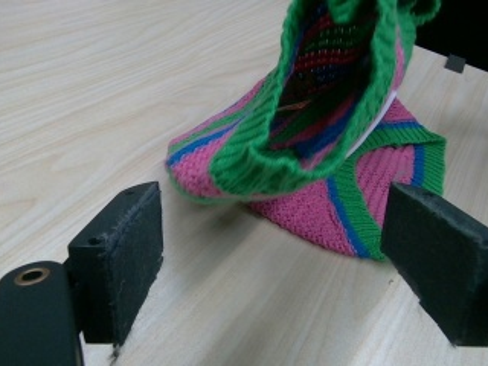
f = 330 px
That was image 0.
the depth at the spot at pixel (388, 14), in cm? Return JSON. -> {"result_cm": 10.7}
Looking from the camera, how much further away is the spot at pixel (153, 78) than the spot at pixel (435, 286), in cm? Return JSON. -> {"result_cm": 20.3}
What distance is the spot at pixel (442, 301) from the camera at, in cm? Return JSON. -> {"result_cm": 7.6}
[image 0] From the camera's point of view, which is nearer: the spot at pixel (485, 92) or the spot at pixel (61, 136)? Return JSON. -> {"result": "spot at pixel (61, 136)"}
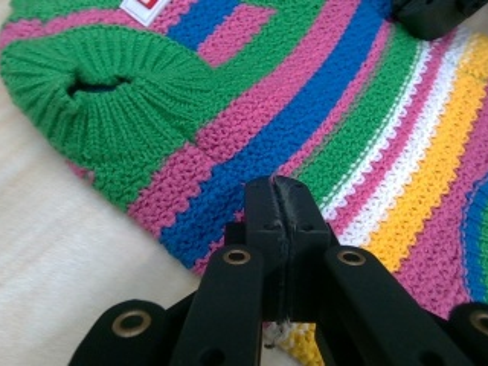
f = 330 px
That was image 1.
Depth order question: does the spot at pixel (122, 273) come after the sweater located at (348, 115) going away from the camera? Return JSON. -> {"result": false}
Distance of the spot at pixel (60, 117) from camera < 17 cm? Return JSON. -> {"result": true}
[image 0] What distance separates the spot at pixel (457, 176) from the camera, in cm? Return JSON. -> {"result_cm": 24.8}
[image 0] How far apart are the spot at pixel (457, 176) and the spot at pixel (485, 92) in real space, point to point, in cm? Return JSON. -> {"result_cm": 17.9}
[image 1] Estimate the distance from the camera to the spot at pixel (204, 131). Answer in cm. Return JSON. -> {"result_cm": 11.8}
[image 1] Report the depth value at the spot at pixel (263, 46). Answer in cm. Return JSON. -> {"result_cm": 13.3}
